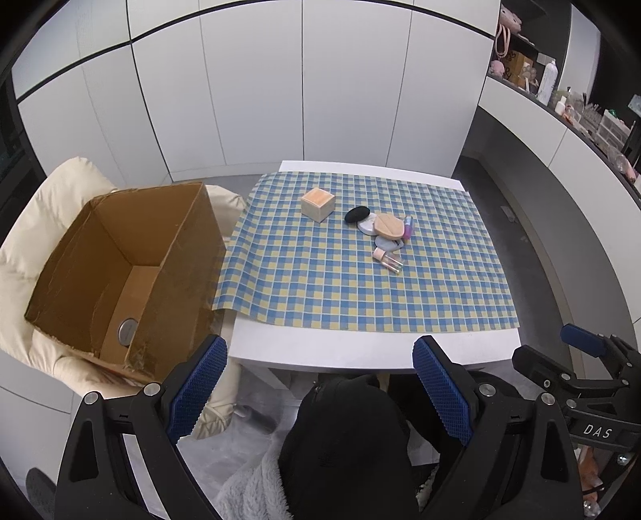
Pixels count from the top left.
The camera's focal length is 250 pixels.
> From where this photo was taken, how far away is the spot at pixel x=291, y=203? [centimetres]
55.8 cm
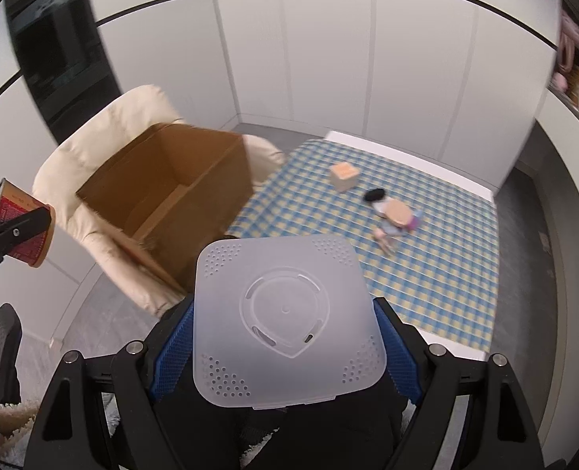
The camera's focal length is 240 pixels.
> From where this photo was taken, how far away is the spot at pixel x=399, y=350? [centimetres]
8.1 cm
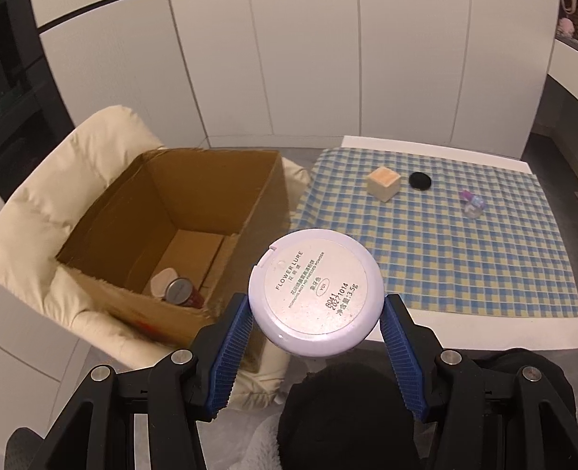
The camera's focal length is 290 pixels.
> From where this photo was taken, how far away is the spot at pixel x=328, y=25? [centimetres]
103.9 cm
